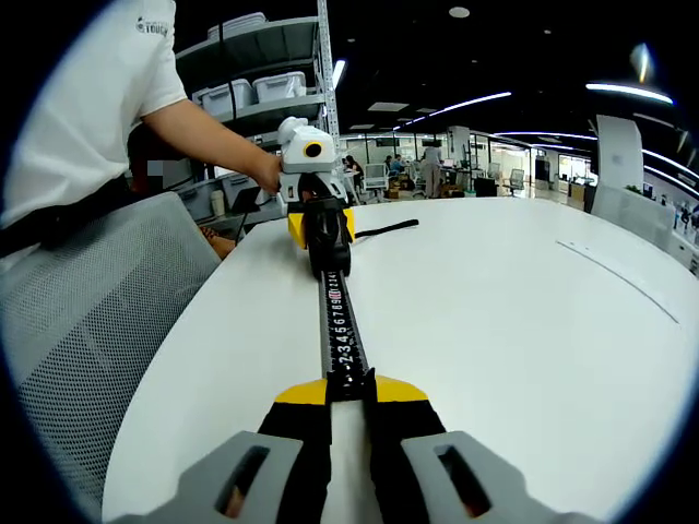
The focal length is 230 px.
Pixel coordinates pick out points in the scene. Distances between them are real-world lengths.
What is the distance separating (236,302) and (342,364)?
0.155m

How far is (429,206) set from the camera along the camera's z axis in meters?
0.570

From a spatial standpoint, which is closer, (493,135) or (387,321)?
(387,321)

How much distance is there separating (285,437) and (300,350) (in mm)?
98

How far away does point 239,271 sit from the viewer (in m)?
0.305

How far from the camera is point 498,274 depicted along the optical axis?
220 mm

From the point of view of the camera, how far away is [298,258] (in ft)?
1.057

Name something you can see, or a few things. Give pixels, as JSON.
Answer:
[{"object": "grey mesh chair", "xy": [98, 328]}]

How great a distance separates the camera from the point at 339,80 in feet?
9.869

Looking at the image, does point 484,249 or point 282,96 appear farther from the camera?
point 282,96

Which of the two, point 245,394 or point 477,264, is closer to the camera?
point 245,394

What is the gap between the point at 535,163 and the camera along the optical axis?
4072 mm

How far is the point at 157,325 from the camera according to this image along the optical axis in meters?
0.194

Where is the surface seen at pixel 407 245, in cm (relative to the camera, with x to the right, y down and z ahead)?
(7.9, -3.5, 32.4)

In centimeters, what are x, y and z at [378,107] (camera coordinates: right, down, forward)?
(59.6, -380.7, 443.0)

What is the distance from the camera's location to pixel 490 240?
1.024 feet

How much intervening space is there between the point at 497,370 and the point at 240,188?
142.6 centimetres

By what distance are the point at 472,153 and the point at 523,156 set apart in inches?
63.71
